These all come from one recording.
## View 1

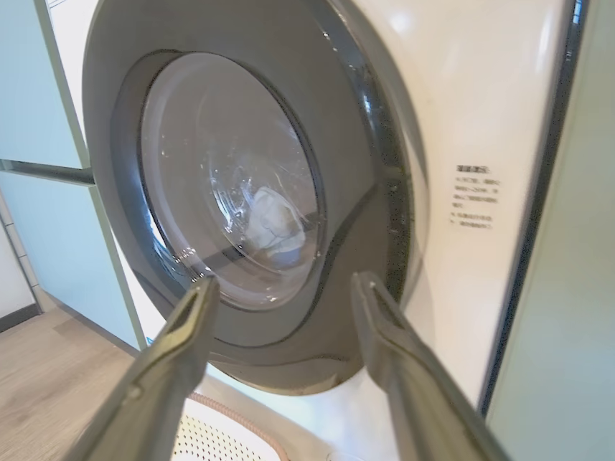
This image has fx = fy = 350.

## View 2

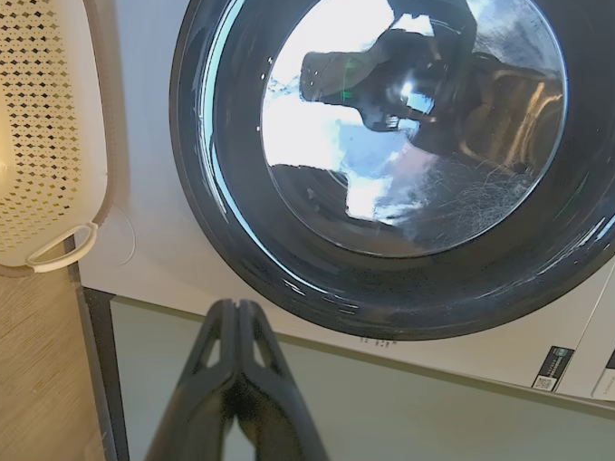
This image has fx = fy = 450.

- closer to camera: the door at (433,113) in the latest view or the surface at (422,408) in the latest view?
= door at (433,113) in the latest view
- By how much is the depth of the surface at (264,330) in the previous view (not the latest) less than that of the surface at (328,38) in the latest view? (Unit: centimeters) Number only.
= 8.5
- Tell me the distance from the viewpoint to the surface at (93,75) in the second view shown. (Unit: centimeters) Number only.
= 50.4
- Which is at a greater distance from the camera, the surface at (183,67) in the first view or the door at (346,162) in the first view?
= surface at (183,67) in the first view
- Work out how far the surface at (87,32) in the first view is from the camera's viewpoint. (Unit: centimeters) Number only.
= 43.9
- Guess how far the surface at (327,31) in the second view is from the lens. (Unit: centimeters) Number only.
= 49.9
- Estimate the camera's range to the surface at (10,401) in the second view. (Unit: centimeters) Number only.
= 60.9
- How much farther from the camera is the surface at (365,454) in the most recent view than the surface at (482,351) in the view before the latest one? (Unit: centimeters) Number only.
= 41.3
